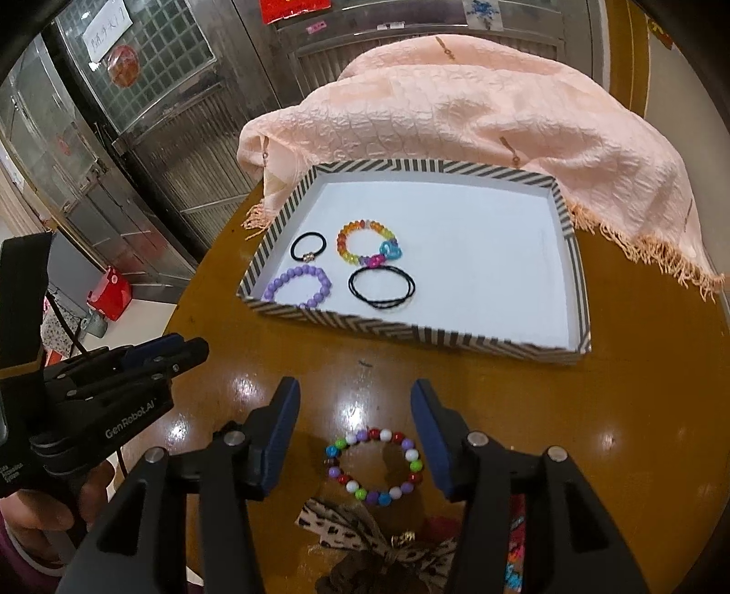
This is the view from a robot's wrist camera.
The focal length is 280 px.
farther from camera: point 240,111 or point 326,143? Tell me briefly.
Looks like point 240,111.

Point 397,252 or point 258,159: which one is farther away from the camera? Tell me briefly.
The more distant is point 258,159.

Is point 198,314 nearer than 70cm to the camera or not? Yes or no?
Yes

Depth reading at point 412,278? Tell me briefly.
26.8cm or so.

What is the depth value of point 357,228? Tell me briefly.
Point 357,228 sits about 32.0cm away.

how far between point 258,159 and point 326,143
Tell me briefly.
Close to 11.2cm.

